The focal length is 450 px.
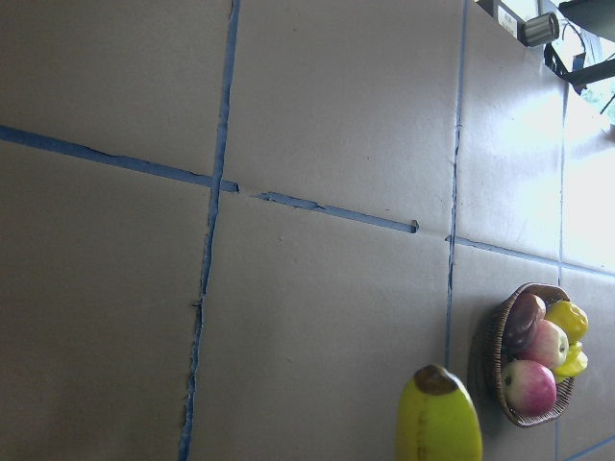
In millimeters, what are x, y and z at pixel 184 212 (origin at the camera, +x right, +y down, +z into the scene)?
(-108, -18, 391)

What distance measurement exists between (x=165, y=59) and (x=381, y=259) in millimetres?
332

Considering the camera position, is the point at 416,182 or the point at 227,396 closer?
the point at 227,396

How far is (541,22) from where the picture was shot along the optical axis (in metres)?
0.908

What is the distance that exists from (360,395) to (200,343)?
0.732 feet

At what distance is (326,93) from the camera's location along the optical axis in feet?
1.665

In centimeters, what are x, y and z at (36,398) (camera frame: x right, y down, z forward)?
(-19.2, 11.7, 31.4)

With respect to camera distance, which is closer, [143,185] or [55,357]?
[55,357]

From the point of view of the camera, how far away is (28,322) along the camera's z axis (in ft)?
1.027

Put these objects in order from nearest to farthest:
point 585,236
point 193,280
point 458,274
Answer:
point 193,280
point 458,274
point 585,236

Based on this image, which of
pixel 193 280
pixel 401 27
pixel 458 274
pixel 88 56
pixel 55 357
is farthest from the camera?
pixel 458 274

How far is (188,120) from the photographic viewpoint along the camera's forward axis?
397mm

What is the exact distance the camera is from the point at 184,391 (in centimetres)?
38.5

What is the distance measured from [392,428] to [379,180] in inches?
12.29

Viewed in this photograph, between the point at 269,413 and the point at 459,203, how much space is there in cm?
42.2

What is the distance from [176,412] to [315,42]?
1.322ft

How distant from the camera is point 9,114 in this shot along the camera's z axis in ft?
1.018

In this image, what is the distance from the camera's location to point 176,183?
0.388 m

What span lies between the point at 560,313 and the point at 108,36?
0.788 metres

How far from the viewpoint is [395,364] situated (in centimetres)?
56.8

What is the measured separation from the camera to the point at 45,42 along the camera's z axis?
0.327 m

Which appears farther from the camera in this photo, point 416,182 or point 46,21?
point 416,182

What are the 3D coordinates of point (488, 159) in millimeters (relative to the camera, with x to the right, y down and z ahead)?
(299, -121, 740)
